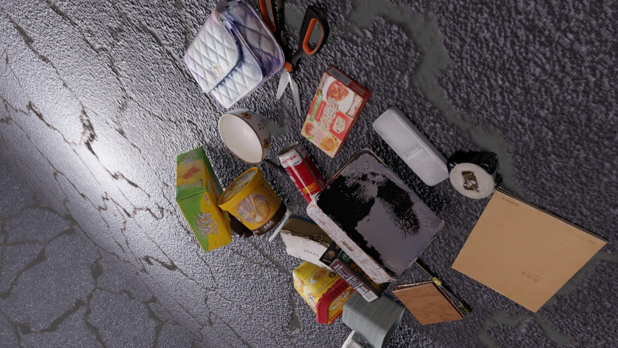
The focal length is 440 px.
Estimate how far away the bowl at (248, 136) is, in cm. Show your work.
Opposite edges: (245, 108), (245, 162)
True size ≈ 10.4 cm
Size in pixels = 162 − 108 = 54 px
Depth = focal length × true size ÷ size in pixels = 440 × 10.4 ÷ 54 = 84.7 cm
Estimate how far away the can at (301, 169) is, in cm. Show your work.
Opposite edges: (286, 146), (317, 193)
True size ≈ 10.8 cm
Size in pixels = √((317 − 286)² + (193 − 146)²) = 56 px
Depth = focal length × true size ÷ size in pixels = 440 × 10.8 ÷ 56 = 84.9 cm
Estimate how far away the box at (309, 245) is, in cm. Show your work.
Opposite edges: (280, 230), (328, 247)
True size ≈ 11.4 cm
Size in pixels = √((328 − 280)² + (247 − 230)²) = 51 px
Depth = focal length × true size ÷ size in pixels = 440 × 11.4 ÷ 51 = 98.4 cm
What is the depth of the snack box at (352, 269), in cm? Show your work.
Opposite edges: (325, 252), (382, 295)
True size ≈ 13.6 cm
Size in pixels = √((382 − 325)² + (295 − 252)²) = 71 px
Depth = focal length × true size ÷ size in pixels = 440 × 13.6 ÷ 71 = 84.3 cm
